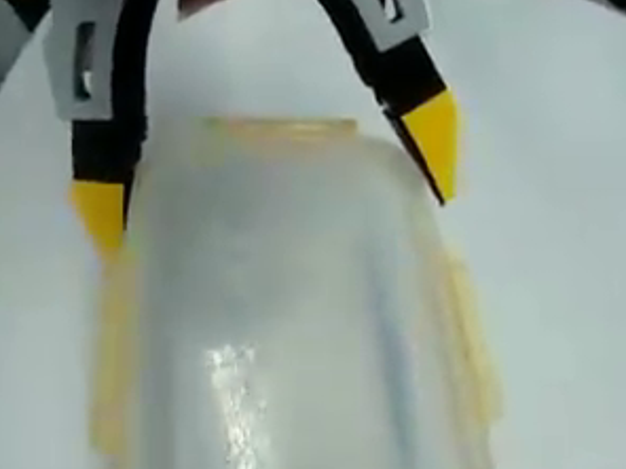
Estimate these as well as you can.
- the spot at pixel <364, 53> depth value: 141 mm
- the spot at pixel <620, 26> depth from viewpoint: 602 mm
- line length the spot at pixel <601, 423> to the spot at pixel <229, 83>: 320 mm
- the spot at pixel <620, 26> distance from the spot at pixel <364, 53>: 777 mm
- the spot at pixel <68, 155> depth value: 249 mm
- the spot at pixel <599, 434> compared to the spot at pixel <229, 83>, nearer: The spot at pixel <599, 434>
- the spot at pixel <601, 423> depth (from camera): 193 mm
